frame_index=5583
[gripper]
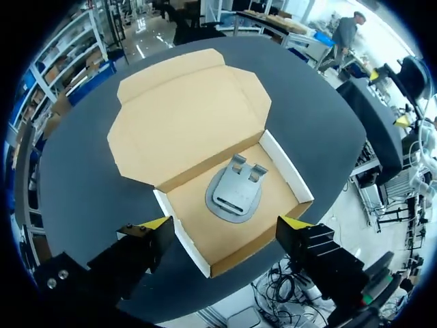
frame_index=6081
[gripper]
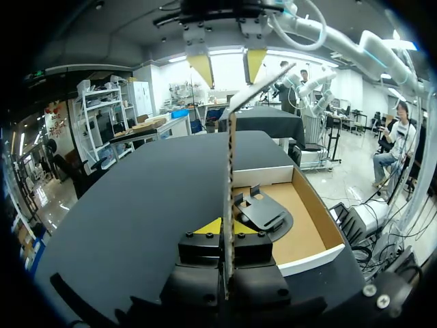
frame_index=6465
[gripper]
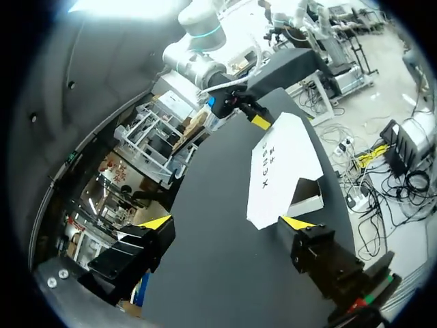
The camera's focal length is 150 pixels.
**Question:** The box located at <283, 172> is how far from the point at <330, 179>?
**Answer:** 4.1 inches.

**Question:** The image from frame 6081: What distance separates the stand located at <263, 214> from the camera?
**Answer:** 8.2 inches.

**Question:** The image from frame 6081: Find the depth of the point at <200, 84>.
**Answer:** 160.3 inches.

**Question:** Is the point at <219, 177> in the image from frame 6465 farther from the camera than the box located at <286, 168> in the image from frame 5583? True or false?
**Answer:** True.

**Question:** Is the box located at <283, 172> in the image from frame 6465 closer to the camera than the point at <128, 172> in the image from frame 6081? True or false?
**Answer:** True.

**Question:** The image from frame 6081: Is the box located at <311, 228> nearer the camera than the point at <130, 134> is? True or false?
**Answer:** True.

